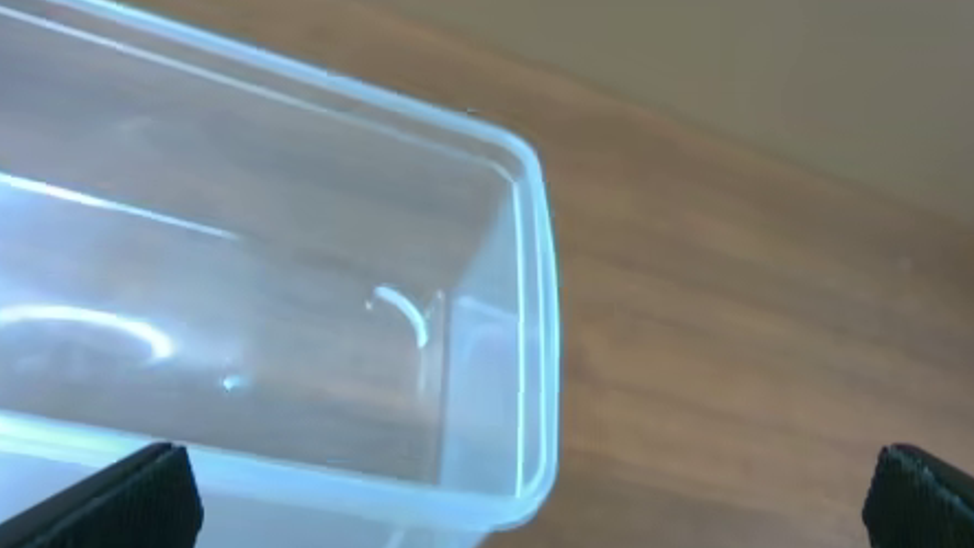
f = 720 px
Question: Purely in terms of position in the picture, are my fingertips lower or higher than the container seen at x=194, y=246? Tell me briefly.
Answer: The fingertips are lower in the picture.

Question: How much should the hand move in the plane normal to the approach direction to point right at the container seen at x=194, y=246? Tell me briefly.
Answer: The gripper should go 0.160 metres left and 0.080 metres down.

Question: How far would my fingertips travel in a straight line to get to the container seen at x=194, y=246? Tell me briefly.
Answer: Approximately 0.284 metres.

